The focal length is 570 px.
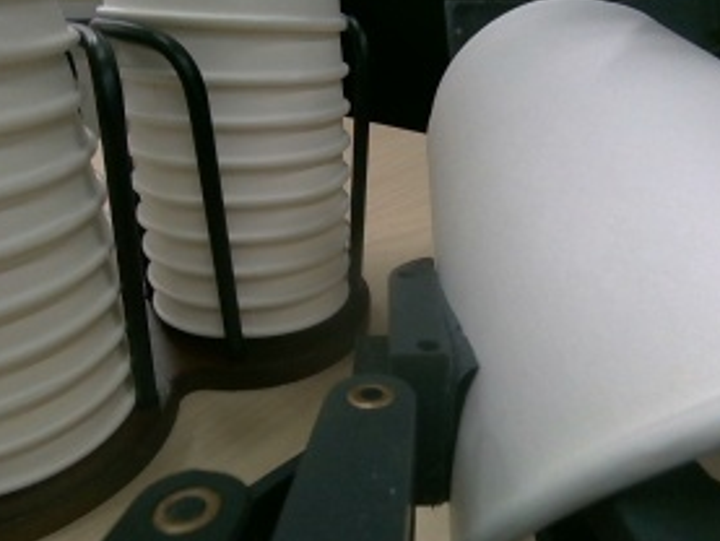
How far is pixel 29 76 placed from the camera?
0.139 m

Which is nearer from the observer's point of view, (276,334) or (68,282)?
(68,282)

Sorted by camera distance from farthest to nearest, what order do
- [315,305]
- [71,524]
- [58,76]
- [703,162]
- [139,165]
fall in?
[315,305] > [139,165] > [71,524] > [58,76] > [703,162]

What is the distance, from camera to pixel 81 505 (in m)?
0.172

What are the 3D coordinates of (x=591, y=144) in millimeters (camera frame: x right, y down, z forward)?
(35, -19, 83)

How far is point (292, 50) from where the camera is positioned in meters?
0.190

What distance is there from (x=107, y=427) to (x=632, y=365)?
17.1cm

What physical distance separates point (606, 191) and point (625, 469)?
0.123ft

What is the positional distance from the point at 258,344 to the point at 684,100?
0.590ft

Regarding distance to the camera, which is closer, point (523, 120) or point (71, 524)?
point (523, 120)

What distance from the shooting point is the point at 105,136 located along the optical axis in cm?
15.7

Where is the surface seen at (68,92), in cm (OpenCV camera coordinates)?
(-7.7, -4.7, 15.3)

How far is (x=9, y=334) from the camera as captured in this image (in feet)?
0.493

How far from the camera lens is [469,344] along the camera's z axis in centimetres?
8.3

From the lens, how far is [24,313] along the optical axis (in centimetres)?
15.2

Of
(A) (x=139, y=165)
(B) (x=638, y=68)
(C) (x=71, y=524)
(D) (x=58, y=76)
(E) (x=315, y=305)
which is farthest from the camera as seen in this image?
(E) (x=315, y=305)

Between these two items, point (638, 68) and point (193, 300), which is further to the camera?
point (193, 300)

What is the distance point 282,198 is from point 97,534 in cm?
11.9

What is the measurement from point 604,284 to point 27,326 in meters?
0.146

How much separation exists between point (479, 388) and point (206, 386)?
16.7cm

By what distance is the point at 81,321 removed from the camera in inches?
6.51

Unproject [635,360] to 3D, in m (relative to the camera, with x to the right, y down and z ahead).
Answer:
(0.030, 0.010, 0.059)

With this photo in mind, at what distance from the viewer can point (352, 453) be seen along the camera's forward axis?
62mm
